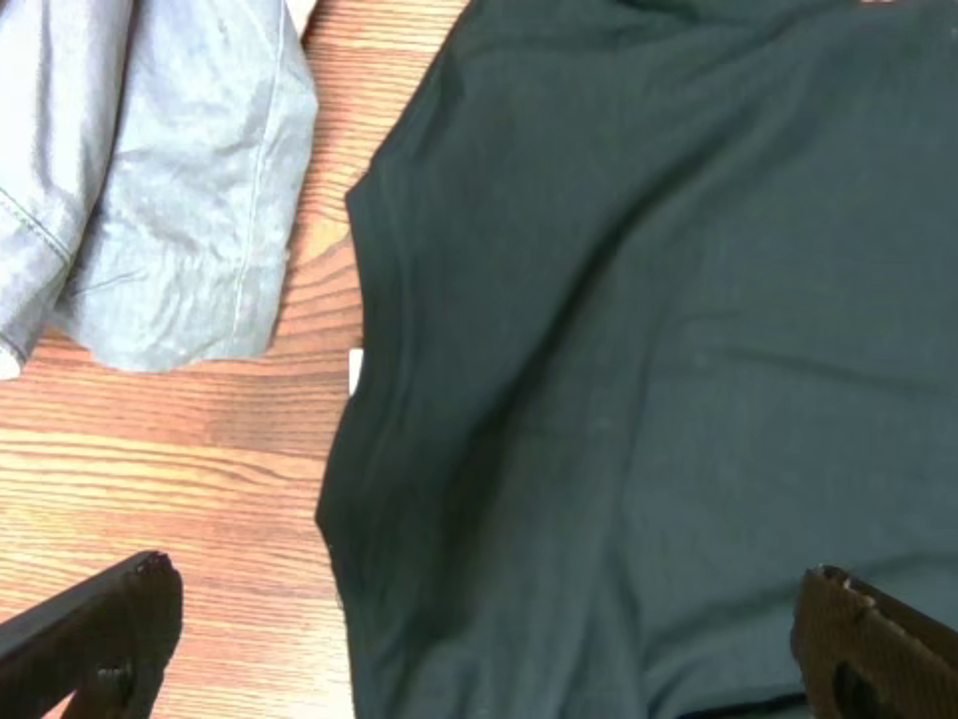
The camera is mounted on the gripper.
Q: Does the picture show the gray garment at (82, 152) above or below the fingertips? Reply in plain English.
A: In the picture, the gray garment at (82, 152) is above the fingertips.
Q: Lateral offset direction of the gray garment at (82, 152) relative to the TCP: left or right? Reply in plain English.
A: With the gripper as reference, the gray garment at (82, 152) sits to the left.
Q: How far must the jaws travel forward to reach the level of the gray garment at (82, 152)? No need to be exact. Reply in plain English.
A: The remaining forward travel before the fingers are even with the gray garment at (82, 152) is 17 cm.
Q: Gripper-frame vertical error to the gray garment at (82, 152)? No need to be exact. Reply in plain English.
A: The gripper's vertical error to the gray garment at (82, 152), expressed in its own frame, is 4 cm up.
